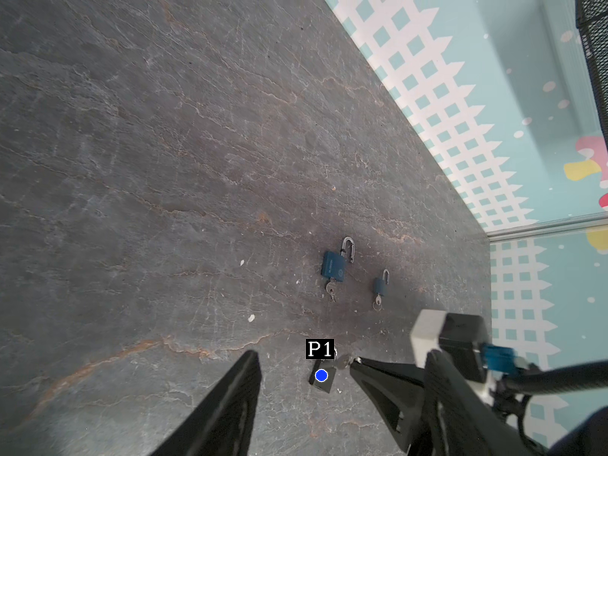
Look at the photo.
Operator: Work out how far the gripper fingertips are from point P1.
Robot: Approximately 0.269 m.
